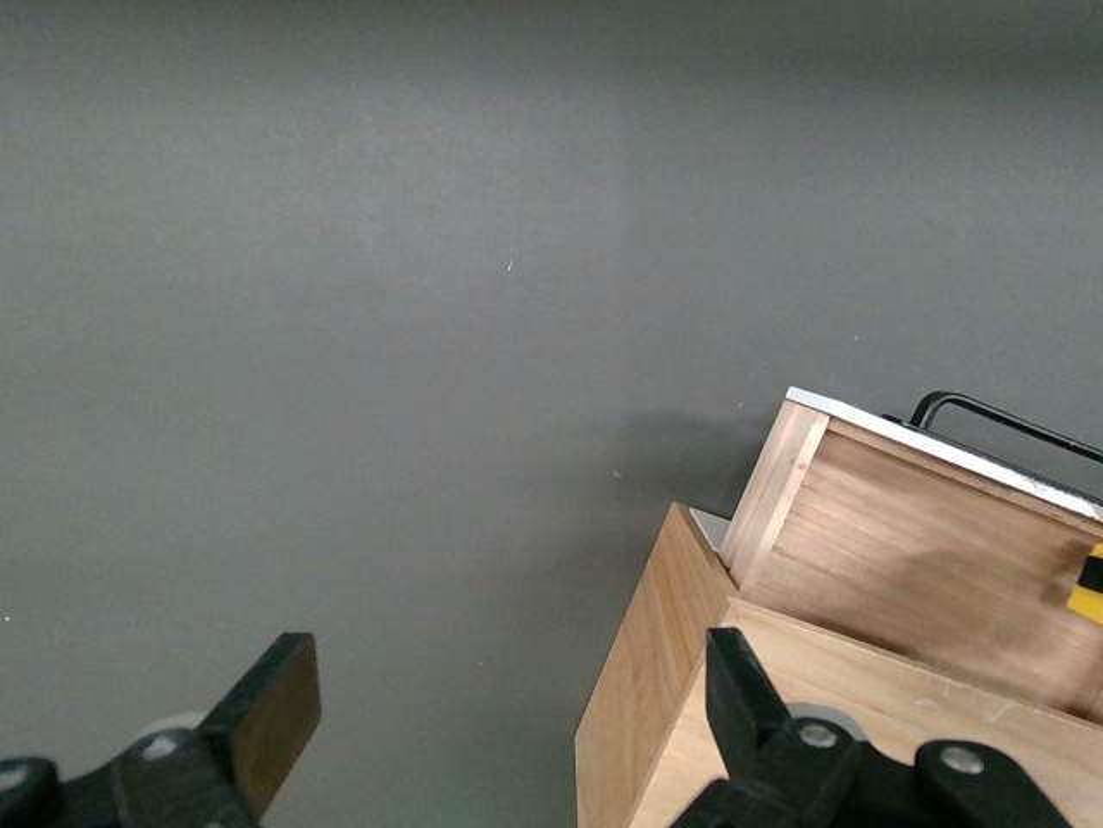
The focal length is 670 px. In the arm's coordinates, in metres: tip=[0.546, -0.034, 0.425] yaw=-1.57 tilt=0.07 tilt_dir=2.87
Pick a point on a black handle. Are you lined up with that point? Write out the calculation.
Black handle: pixel (928, 406)
Where the gripper would land: (554, 417)
Error right in the picture ≈ 0.250 m
Error up in the picture ≈ 0.026 m
Picture right, in the arm's axes = (cos(yaw), sin(yaw)) = (cos(-1.57), sin(-1.57)) = (0.001, -1.000)
Picture up, in the arm's axes = (-sin(yaw), cos(yaw)) = (1.000, 0.001)
Move = error right × picture right + error up × picture up = 0.250 × (0.001, -1.000) + 0.026 × (1.000, 0.001) = (0.026, -0.250) m
Goal = tip + move = (0.546, -0.034) + (0.026, -0.250) = (0.572, -0.284) m
Length of the move = √(0.026² + (-0.250)²) = 0.251 m
Lined up (within 0.02 m)? 0.251 ≥ 0.02, so no
